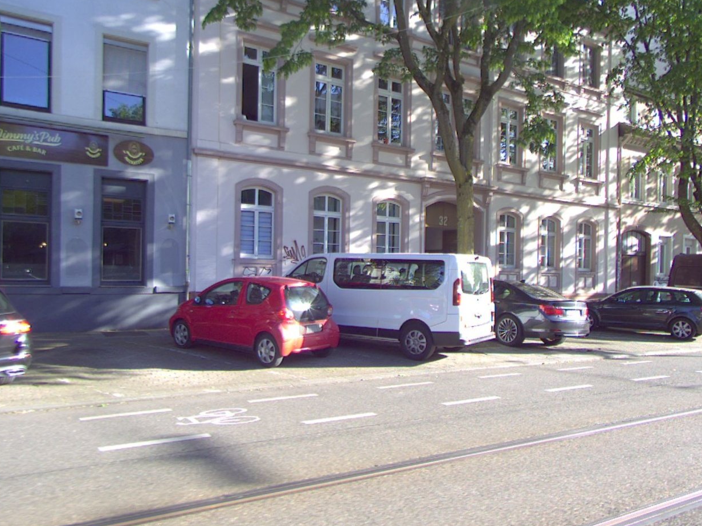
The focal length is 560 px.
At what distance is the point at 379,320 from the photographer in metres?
11.0

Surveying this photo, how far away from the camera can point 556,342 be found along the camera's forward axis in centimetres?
1310

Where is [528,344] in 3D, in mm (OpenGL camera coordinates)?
(3894, -1728, -12530)

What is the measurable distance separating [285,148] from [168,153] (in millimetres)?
3317

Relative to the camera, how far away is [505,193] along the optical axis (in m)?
20.5

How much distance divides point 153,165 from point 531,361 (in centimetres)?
966

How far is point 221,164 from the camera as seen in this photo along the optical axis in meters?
14.7

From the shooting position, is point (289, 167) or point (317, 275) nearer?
point (317, 275)

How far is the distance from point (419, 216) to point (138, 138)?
8.92 metres

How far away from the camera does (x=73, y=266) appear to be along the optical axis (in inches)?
498

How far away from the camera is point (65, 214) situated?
12.5 metres

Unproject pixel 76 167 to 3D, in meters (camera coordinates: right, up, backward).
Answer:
(-6.35, 2.11, -12.68)

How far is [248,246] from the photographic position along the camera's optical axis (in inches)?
602

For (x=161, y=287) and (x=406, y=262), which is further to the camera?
(x=161, y=287)

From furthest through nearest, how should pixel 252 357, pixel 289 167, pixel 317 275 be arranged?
pixel 289 167, pixel 317 275, pixel 252 357

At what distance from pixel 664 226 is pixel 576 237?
546cm

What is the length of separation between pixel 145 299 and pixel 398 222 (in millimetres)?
8226

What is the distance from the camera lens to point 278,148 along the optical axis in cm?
1551

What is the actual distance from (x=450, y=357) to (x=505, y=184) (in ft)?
37.0

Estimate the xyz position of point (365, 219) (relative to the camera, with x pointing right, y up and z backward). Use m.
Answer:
(0.43, 1.27, -17.19)

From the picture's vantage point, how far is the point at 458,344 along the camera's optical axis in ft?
38.9

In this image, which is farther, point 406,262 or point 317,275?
point 317,275

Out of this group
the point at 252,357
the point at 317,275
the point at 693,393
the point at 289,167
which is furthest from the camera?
the point at 289,167
